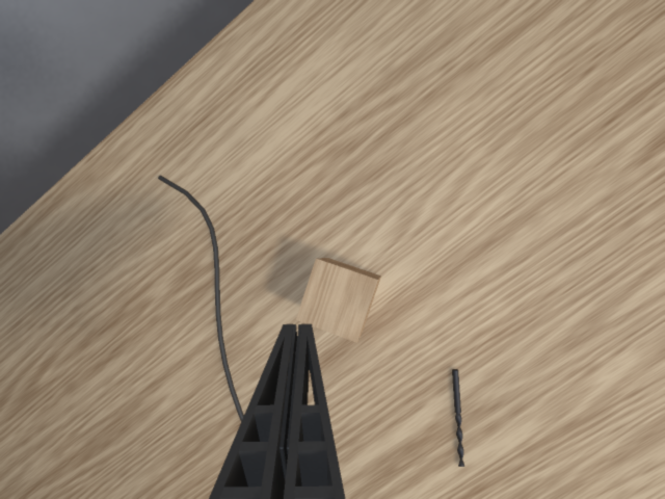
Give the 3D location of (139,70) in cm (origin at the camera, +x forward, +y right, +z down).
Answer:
(64.5, -32.7, -30.4)

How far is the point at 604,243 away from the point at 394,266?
0.399 ft

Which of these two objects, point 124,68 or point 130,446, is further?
point 124,68

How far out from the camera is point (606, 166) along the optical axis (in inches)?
8.73

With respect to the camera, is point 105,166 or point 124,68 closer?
point 105,166

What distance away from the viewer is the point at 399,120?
0.243 meters

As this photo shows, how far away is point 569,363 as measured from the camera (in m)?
0.224

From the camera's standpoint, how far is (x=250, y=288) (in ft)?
0.850

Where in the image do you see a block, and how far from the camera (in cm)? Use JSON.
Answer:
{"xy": [338, 298], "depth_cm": 21.1}

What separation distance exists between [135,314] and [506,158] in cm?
27.2

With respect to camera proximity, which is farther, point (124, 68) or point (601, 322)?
point (124, 68)

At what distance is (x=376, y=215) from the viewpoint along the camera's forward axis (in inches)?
9.63

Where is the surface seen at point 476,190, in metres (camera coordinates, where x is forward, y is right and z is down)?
(0.234, 0.089, -0.036)

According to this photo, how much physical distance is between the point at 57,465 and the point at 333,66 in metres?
0.351

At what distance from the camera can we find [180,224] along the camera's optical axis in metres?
0.269

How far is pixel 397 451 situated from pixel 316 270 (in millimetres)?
129

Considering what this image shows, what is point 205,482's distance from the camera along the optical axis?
0.865ft

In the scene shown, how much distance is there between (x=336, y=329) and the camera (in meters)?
0.211
